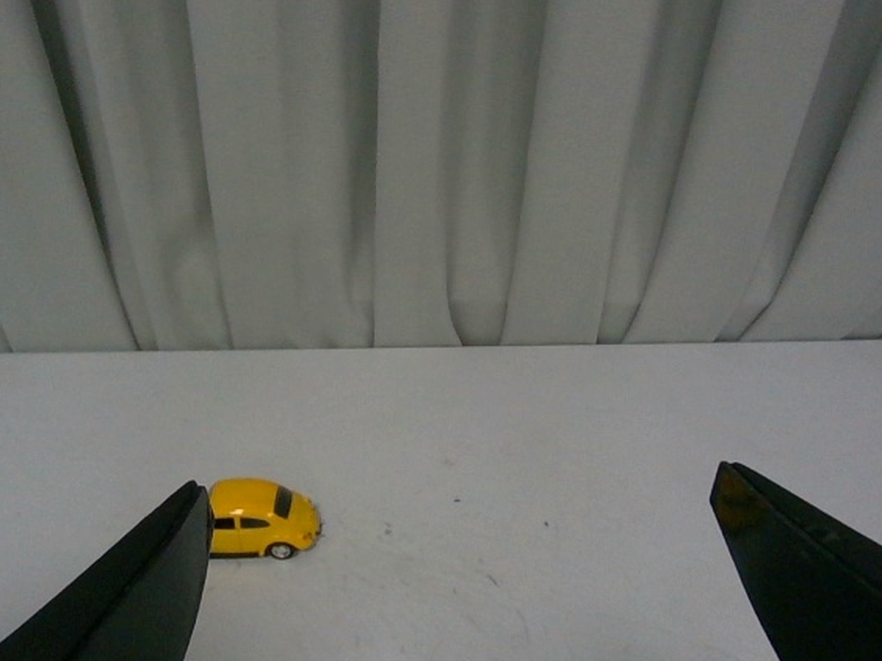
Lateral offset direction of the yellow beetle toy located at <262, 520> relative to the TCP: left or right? Left, judging by the image.
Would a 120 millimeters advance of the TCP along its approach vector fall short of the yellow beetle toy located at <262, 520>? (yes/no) Yes.
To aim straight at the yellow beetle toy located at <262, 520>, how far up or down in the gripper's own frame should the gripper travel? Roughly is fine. Estimate: 202 millimeters down.
